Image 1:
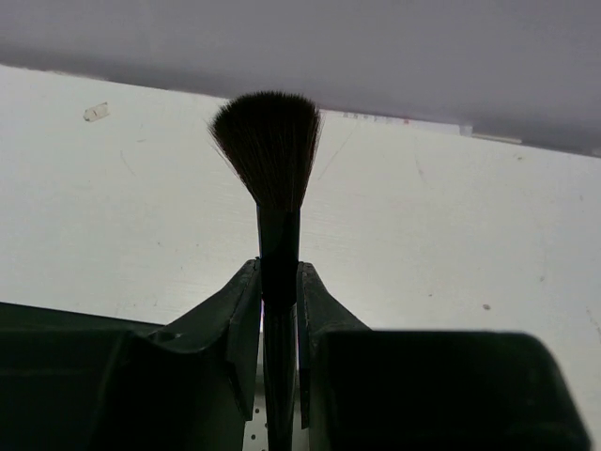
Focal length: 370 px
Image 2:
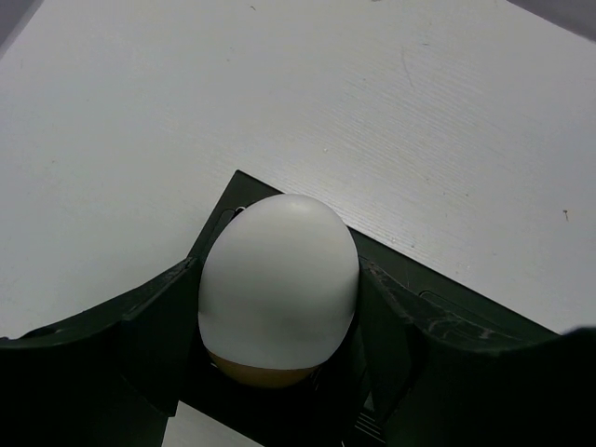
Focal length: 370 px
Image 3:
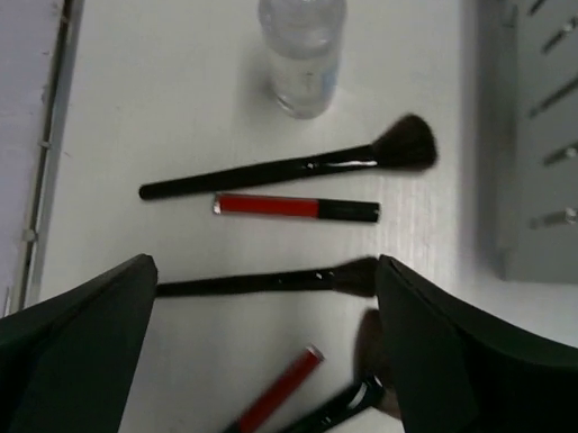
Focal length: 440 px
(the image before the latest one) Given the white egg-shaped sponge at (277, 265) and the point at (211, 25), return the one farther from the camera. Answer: The point at (211, 25).
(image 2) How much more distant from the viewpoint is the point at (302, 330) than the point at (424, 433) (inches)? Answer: The point at (302, 330) sits 2.3in further back.
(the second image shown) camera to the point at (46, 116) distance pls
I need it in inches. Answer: Roughly 12.3in from the viewpoint.
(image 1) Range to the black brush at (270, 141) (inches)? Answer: About 4.8in.
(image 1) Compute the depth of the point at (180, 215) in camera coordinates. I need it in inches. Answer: Maybe 14.6in.
